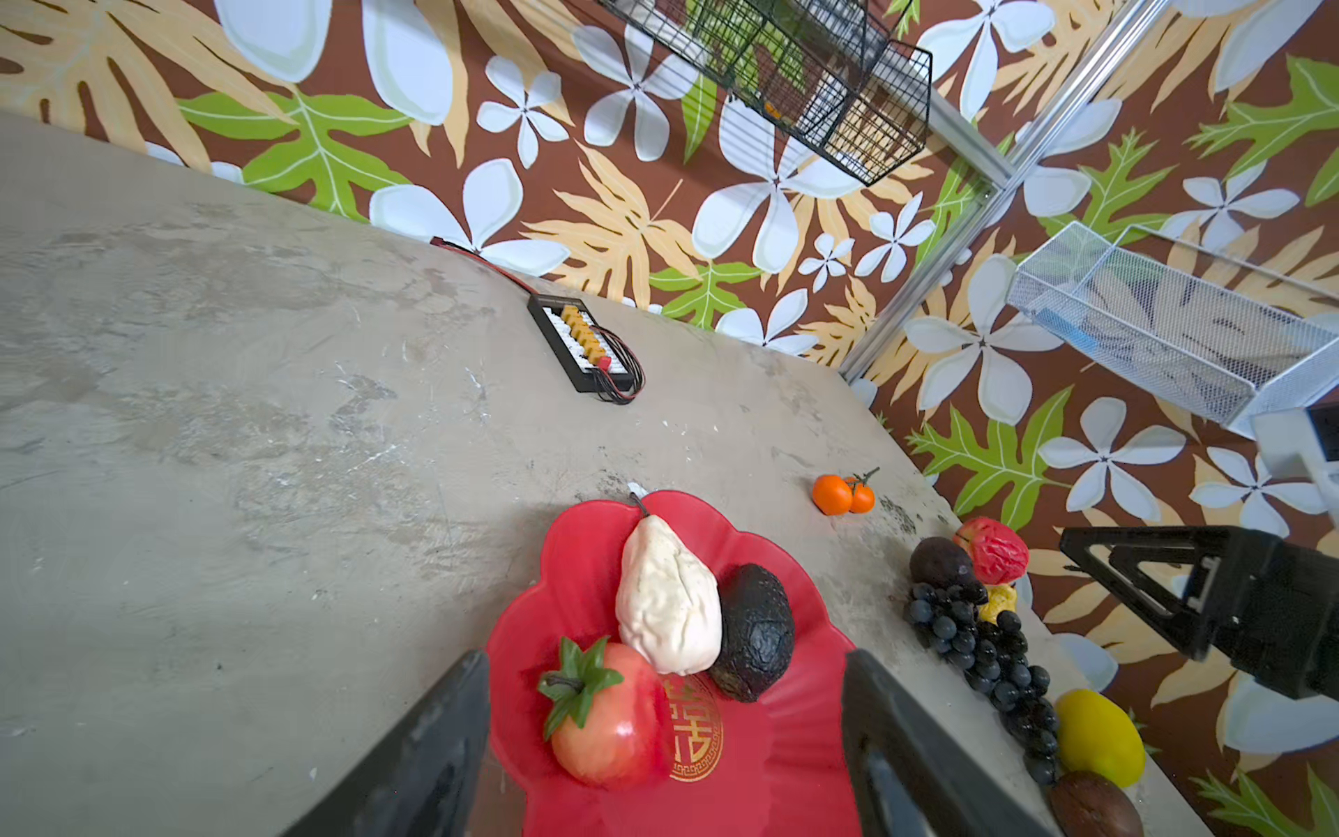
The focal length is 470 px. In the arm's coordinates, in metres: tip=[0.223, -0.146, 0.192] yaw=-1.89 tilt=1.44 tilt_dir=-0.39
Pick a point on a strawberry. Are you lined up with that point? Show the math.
Strawberry: at (605, 714)
Spot straight below the gripper: below the picture
Gap right in the picture ≈ 0.040 m
Gap up in the picture ≈ 0.057 m
Picture right, in the arm's axes = (cos(yaw), sin(yaw)) = (cos(-1.89), sin(-1.89)) = (-0.314, -0.949)
Picture up, in the arm's axes = (-sin(yaw), cos(yaw)) = (0.949, -0.314)
Move = gap right × picture right + gap up × picture up = 0.040 × (-0.314, -0.949) + 0.057 × (0.949, -0.314) = (0.042, -0.056) m
Target = tip + move = (0.223, -0.146) + (0.042, -0.056) = (0.265, -0.202) m
Length of the move = √(0.042² + (-0.056)²) = 0.070 m
Lined up (within 0.02 m)? 0.070 ≥ 0.02, so no
